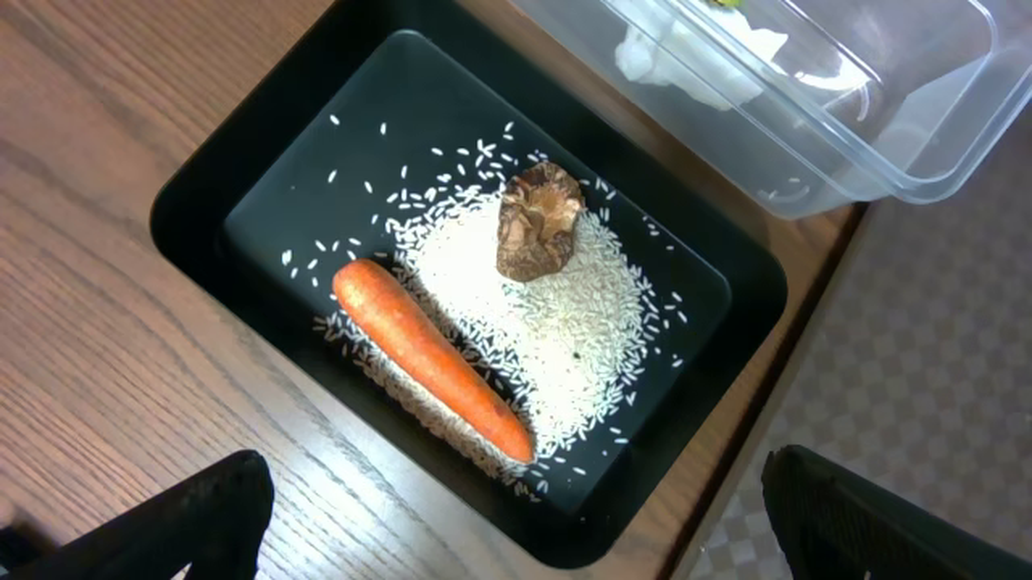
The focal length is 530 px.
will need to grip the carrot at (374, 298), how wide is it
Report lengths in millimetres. around 24 millimetres
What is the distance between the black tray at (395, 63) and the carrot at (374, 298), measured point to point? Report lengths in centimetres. around 14.0 centimetres
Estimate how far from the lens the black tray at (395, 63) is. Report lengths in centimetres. around 29.6 centimetres
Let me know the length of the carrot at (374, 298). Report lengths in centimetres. around 13.5 centimetres
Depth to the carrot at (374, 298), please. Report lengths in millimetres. around 252 millimetres
